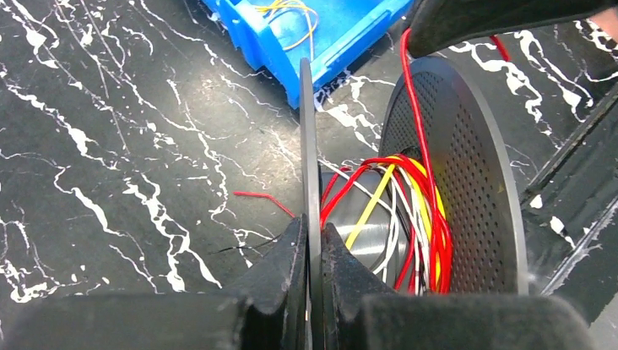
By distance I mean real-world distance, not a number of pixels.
Question: So how far is the spot at pixel x=433, y=262 from the spot at pixel x=32, y=19? Round it.
Answer: About 17 in.

Question: So how far is the spot at pixel x=261, y=218 from the short red offcut at x=242, y=194? Round it.
Answer: About 1 in.

Question: So how far is the spot at pixel x=241, y=314 from the spot at pixel x=159, y=279? Round it.
Answer: About 13 in.

Question: So how far is the spot at pixel x=66, y=201 from the spot at pixel x=284, y=187? Round it.
Answer: About 8 in.

